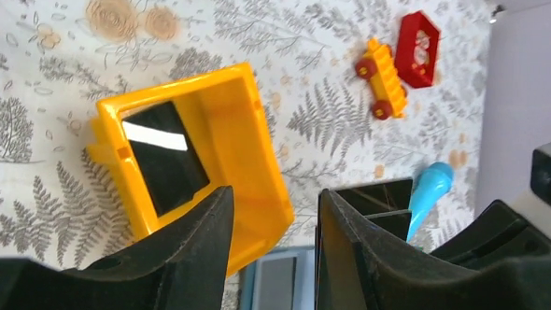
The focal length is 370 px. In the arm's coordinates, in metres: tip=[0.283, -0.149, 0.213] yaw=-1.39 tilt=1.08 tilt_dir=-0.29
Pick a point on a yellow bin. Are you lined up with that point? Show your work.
Yellow bin: pixel (218, 105)
Where the gripper would land, going straight down: (119, 178)
Gap right in the image ≈ 0.073 m
Gap up in the image ≈ 0.066 m
Image right, in the arm's axes = (cos(yaw), sin(yaw)) = (cos(-1.39), sin(-1.39)) = (0.180, -0.984)
Image up, in the arm's axes = (-sin(yaw), cos(yaw)) = (0.984, 0.180)
Move = gap right × image right + gap up × image up = 0.073 × (0.180, -0.984) + 0.066 × (0.984, 0.180) = (0.078, -0.060) m
Target = tip + move = (0.283, -0.149) + (0.078, -0.060) = (0.361, -0.209) m
Length of the move = √(0.078² + (-0.060)²) = 0.098 m
Lined up (within 0.02 m)? 0.098 ≥ 0.02, so no
